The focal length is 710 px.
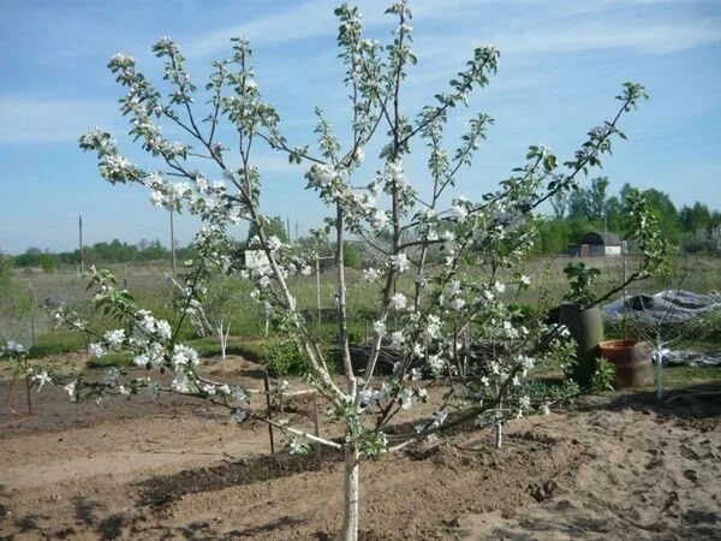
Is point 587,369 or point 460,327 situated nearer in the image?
point 460,327

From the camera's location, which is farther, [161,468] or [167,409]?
[167,409]

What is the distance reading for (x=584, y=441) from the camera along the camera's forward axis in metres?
6.30

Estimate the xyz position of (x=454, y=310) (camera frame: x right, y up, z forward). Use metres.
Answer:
(0.48, -0.20, 3.60)

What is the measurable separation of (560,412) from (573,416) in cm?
21

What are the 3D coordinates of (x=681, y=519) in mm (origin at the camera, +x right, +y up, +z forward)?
(2124, -1648, 4715)

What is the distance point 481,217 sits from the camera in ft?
10.3

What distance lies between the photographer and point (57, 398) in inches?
356

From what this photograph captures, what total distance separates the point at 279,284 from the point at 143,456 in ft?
10.8

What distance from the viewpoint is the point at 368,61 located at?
151 inches

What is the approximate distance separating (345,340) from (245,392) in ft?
2.18

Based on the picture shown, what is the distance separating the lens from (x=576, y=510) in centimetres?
477

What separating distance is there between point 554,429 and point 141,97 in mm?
4940

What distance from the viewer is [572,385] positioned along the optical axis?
13.0 feet

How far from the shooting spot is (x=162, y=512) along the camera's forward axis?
15.8ft

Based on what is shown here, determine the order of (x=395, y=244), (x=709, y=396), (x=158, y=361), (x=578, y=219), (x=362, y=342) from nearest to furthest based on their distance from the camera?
(x=158, y=361), (x=395, y=244), (x=709, y=396), (x=362, y=342), (x=578, y=219)

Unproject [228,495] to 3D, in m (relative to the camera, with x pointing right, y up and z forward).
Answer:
(-0.94, -1.60, 5.08)

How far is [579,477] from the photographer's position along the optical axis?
5355 millimetres

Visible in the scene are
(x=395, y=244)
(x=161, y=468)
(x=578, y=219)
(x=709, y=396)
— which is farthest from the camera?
(x=578, y=219)

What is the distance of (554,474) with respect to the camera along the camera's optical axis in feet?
17.9

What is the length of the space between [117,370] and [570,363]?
2.41 m

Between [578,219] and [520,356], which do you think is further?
[578,219]

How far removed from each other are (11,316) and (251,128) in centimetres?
1073
